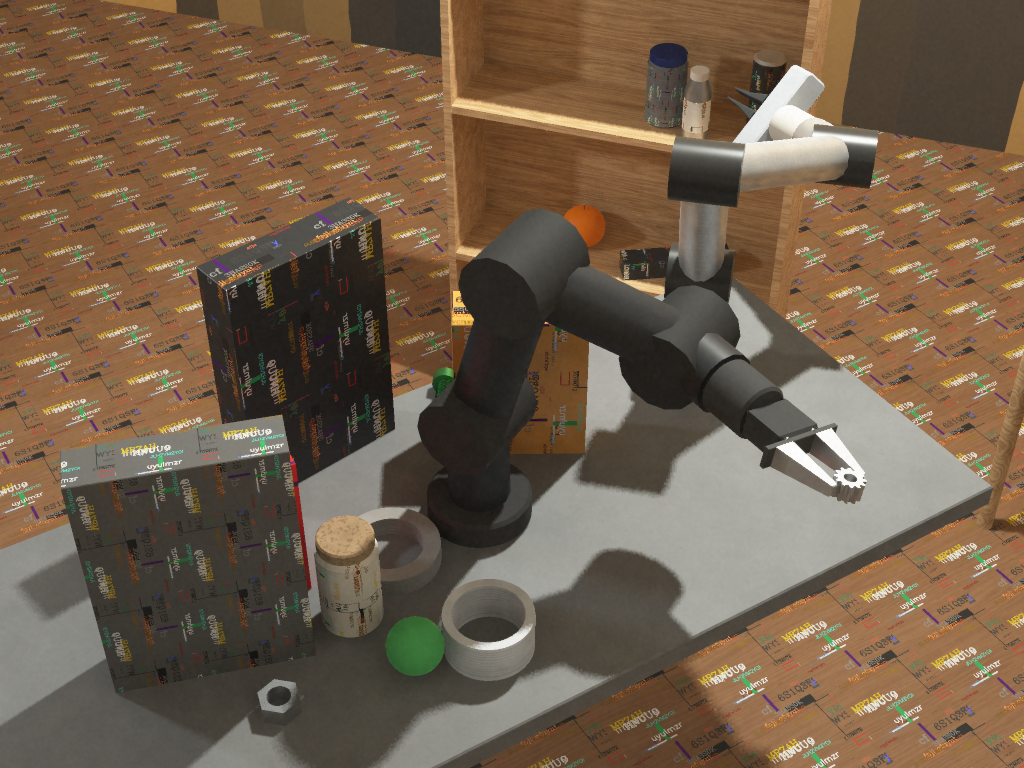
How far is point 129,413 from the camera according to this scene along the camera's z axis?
288.9 centimetres

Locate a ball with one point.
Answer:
(415,646)

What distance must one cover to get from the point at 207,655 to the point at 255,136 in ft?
7.73

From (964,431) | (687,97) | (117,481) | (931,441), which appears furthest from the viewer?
(964,431)

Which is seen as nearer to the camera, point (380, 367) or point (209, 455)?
point (209, 455)

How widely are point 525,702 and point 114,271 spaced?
2024 millimetres

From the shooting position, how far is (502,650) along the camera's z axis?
59.05 inches

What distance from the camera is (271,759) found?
1.45m

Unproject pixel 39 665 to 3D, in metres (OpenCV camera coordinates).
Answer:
(-0.484, 0.288, 1.543)

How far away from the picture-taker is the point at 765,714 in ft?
7.68

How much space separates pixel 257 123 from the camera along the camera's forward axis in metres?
3.72

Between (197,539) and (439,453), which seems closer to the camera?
(197,539)

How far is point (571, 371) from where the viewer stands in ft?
5.59

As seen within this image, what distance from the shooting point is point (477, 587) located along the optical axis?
5.119 ft

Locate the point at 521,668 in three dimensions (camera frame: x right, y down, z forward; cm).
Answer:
(1.0, 29.0, 153.6)

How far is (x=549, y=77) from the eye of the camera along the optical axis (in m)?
2.63

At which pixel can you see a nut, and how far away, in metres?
(275, 694), 1.503 metres

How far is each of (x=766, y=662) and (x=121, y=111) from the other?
2241 mm

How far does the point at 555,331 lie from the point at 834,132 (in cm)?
44.2
